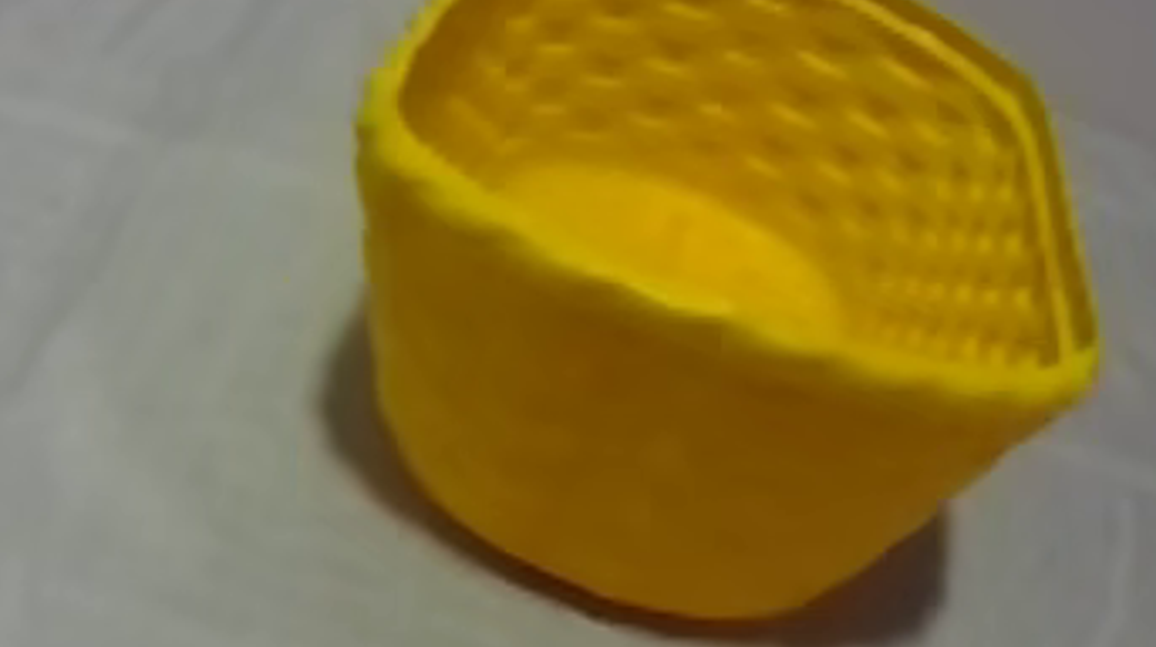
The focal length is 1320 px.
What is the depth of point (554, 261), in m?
0.252
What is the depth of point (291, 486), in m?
0.329
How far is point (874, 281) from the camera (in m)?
0.422
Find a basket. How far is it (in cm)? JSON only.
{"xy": [706, 385], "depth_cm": 26.5}
